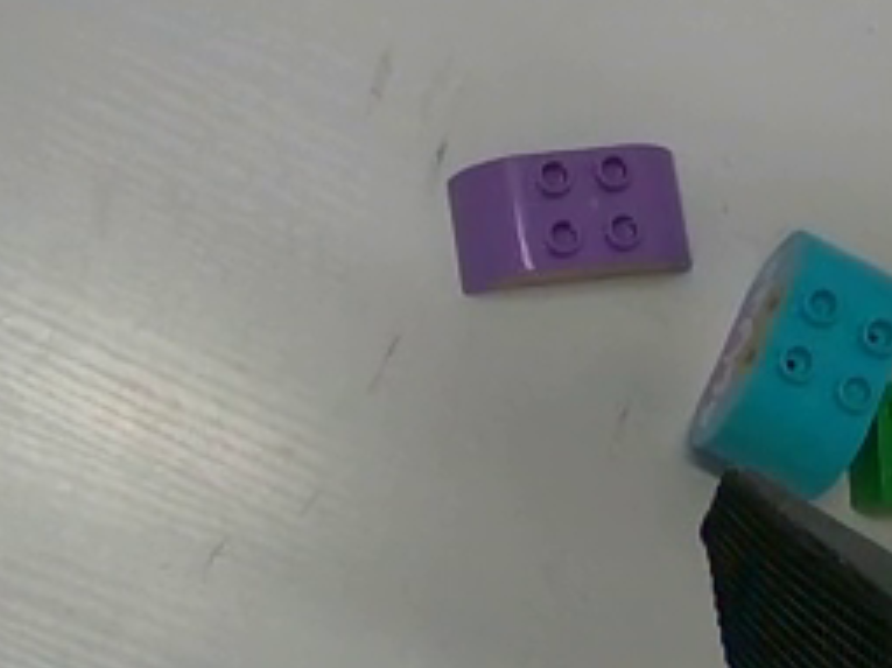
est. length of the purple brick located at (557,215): 0.058 m
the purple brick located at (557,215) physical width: 0.033 m
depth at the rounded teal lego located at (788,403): 0.328 m
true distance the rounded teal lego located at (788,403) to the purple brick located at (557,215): 0.074 m
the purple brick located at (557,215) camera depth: 0.350 m
